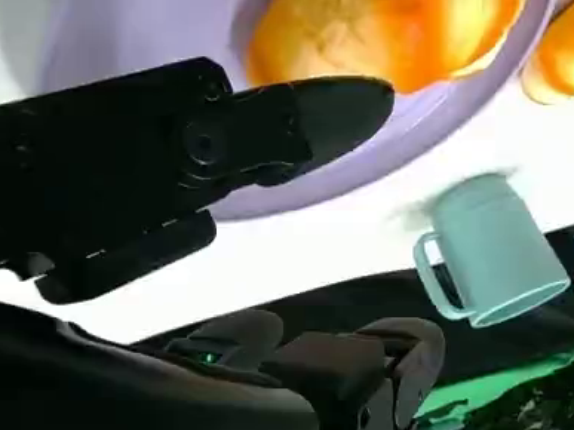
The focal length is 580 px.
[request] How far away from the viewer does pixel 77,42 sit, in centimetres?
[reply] It's 20.4 cm away.
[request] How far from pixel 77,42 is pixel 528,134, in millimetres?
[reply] About 297 mm.
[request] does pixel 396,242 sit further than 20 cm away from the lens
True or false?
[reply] true
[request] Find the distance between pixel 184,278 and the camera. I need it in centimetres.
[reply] Roughly 41.6 cm.
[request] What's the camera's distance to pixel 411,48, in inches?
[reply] Depth: 7.2 in.
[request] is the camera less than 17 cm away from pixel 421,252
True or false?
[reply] false
